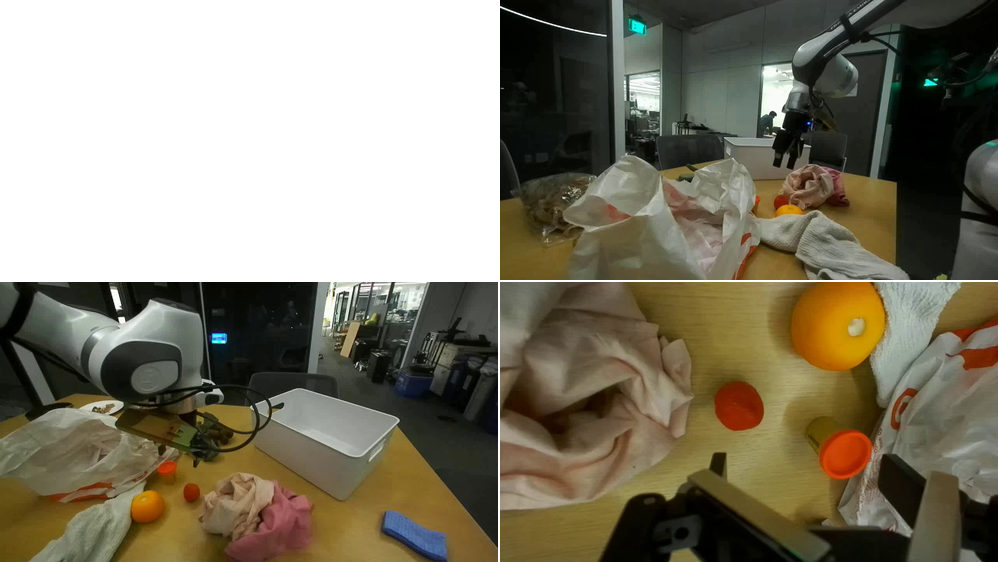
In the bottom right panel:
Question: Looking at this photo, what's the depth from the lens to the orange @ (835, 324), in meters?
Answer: 0.208 meters.

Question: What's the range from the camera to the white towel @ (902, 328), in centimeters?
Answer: 24.5 centimeters.

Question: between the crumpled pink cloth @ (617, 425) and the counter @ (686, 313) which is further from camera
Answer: The counter.

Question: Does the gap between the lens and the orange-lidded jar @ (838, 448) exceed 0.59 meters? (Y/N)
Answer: N.

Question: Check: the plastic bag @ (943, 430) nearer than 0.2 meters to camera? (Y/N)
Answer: N.

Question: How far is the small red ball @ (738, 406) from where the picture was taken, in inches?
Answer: 9.3 inches.

